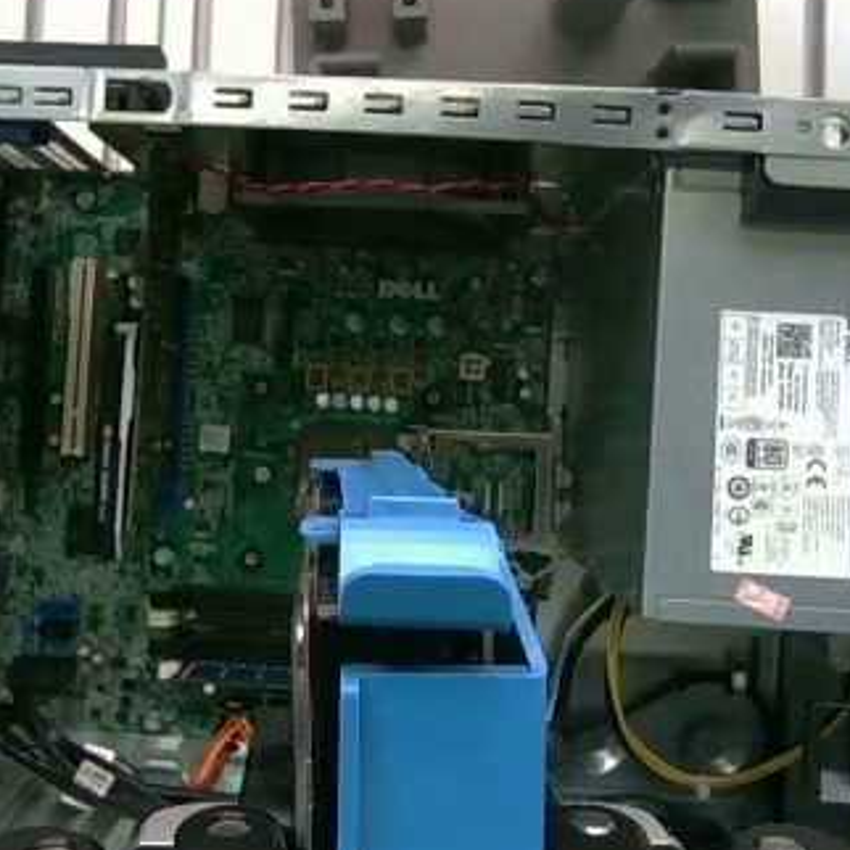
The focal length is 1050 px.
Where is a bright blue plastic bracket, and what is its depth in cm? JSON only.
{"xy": [444, 743], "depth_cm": 10.9}
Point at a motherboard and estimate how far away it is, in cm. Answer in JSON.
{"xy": [186, 368], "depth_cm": 46.1}
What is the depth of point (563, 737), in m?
0.452
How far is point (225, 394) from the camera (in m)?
0.461
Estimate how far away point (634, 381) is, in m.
0.336
